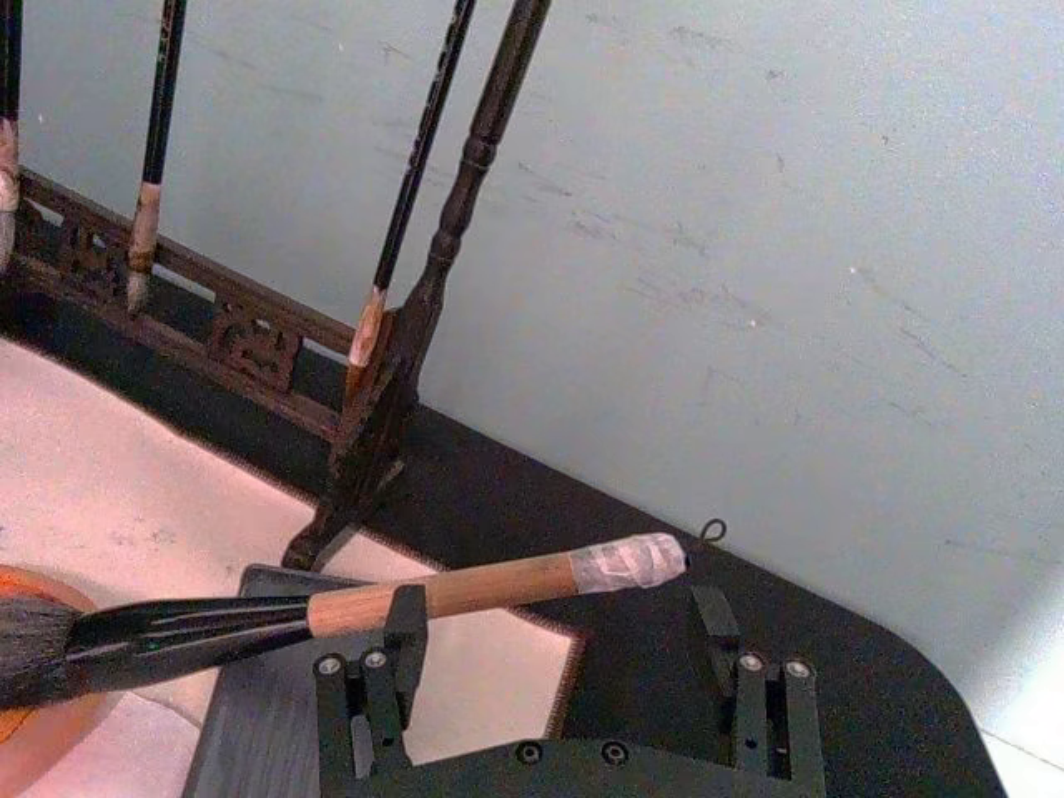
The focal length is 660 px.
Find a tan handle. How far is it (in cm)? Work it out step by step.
Location: (644, 561)
Endpoints: (308, 613), (681, 555)
Span in the image = √((681 - 308)² + (613 - 555)²) = 377 px
True span ≈ 11.3 cm
Distance from the camera = focal length × true span / span in the image = 660 × 11.3 / 377 = 19.8 cm
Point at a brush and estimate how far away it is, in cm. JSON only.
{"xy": [60, 655], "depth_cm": 19.3}
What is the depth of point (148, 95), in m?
0.471
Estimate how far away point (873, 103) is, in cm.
35.3
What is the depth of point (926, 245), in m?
0.370
